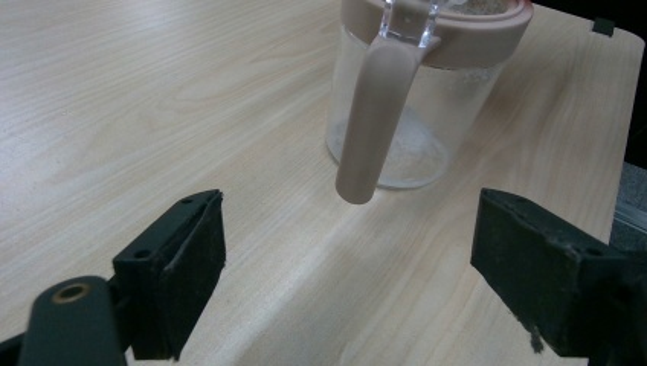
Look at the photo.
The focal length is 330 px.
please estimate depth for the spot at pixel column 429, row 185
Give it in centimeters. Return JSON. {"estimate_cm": 19.1}
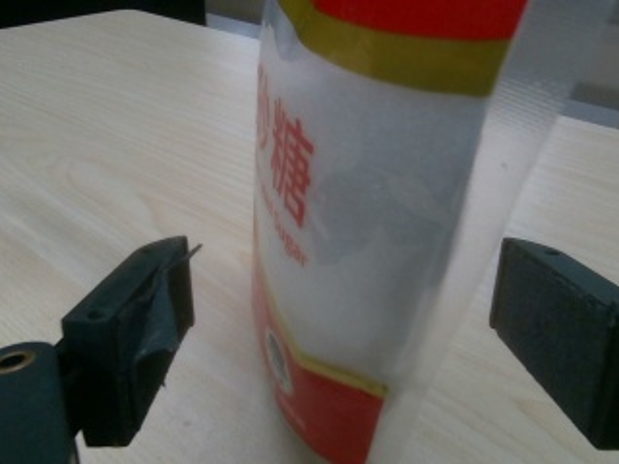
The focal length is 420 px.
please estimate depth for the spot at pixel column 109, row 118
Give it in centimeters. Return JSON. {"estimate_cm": 34.8}
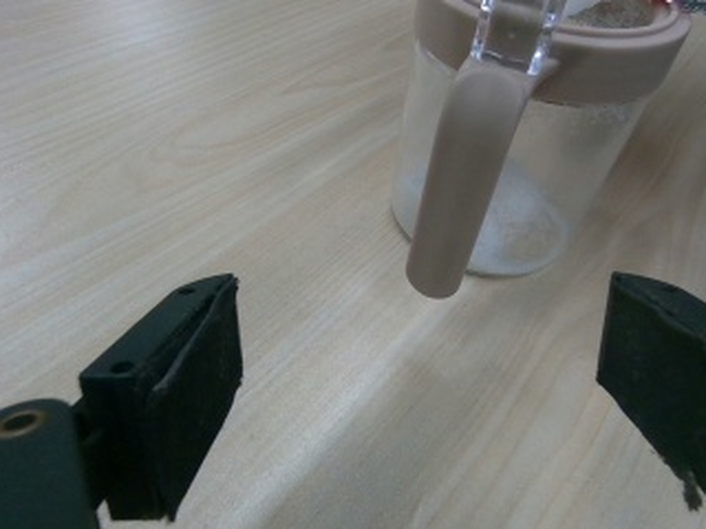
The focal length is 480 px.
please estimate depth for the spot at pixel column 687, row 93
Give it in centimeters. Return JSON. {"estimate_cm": 30.3}
